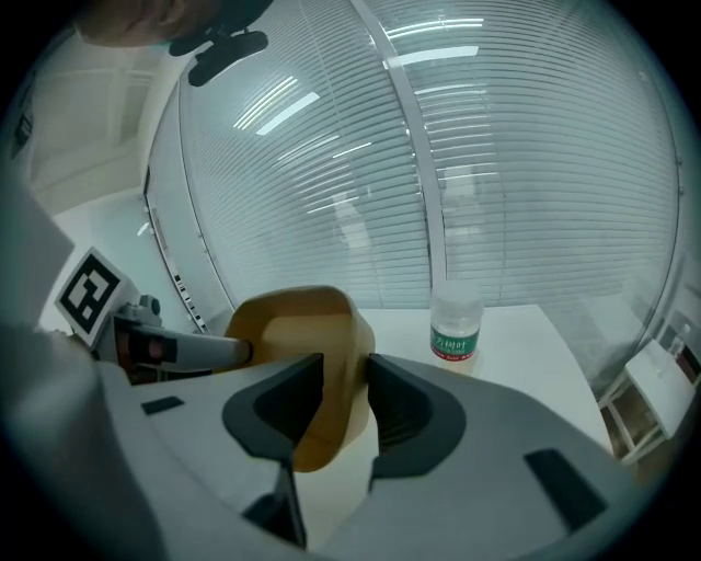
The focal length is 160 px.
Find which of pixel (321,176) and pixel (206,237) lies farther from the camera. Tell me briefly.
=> When pixel (321,176) and pixel (206,237) are compared by camera distance, the farther is pixel (206,237).
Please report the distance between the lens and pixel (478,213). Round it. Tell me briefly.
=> From where the picture was taken, pixel (478,213) is about 30 cm away.
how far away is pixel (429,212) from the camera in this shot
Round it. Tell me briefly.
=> Pixel (429,212) appears at a camera distance of 31 cm.
